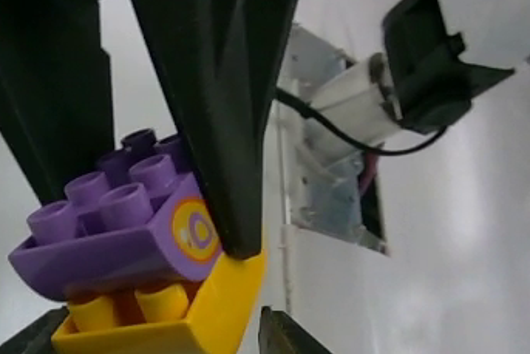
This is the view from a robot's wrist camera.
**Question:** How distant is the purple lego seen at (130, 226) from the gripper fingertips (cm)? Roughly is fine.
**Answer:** ~5 centimeters.

